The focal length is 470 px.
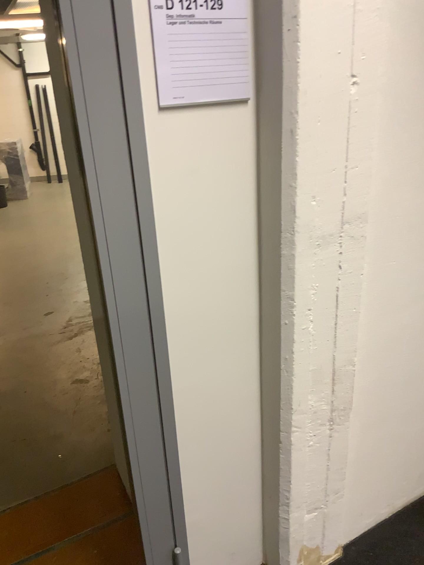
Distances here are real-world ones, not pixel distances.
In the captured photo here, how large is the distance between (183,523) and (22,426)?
1.79 m

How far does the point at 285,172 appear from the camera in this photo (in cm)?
102

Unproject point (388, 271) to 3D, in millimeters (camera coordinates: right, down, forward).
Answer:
(491, -13, 1300)

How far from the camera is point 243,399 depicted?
134 centimetres

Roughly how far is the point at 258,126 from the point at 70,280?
250 cm

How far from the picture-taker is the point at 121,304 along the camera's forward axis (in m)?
1.05

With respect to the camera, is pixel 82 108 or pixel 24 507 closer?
pixel 82 108

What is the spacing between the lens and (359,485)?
1600 millimetres

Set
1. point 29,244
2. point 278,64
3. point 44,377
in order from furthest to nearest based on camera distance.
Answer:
point 44,377 → point 29,244 → point 278,64

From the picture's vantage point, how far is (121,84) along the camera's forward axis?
2.96 ft

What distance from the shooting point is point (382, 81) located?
1.03 meters

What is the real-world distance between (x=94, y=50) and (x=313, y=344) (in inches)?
33.3

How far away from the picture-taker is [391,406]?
5.01ft

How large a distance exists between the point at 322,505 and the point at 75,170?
125 cm

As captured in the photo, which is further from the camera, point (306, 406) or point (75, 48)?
point (306, 406)

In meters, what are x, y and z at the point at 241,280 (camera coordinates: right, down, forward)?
(0.08, 0.01, 1.20)

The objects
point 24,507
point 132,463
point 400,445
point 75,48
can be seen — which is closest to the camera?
point 75,48

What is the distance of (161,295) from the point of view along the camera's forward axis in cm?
110

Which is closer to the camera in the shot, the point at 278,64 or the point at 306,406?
the point at 278,64

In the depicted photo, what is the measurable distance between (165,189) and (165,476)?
777mm

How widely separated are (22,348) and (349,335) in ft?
10.1

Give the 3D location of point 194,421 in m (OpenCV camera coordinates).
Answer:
(-0.05, 0.40, 1.28)

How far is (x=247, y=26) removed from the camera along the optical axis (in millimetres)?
987
